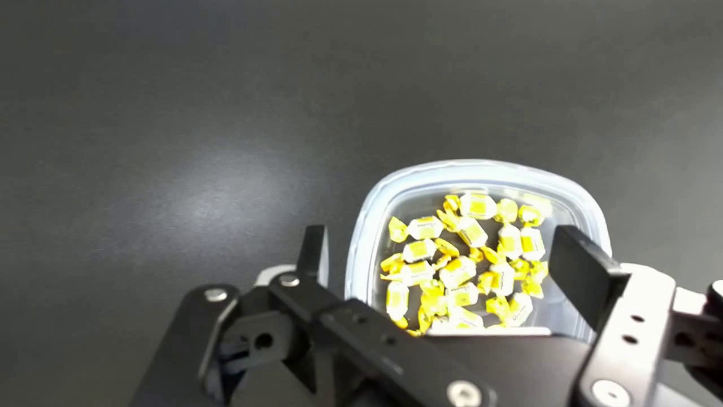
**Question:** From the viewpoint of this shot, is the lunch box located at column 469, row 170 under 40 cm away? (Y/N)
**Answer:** Y.

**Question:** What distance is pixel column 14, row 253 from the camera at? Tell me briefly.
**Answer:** About 34.2 cm.

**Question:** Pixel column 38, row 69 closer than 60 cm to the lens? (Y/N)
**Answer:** Y.

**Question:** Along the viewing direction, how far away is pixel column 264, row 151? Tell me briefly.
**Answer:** Roughly 34.0 cm.

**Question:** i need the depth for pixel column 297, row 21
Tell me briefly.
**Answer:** I'd say 33.9 cm.

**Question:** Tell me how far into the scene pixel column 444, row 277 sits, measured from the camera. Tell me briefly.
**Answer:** It's roughly 33.8 cm from the lens.

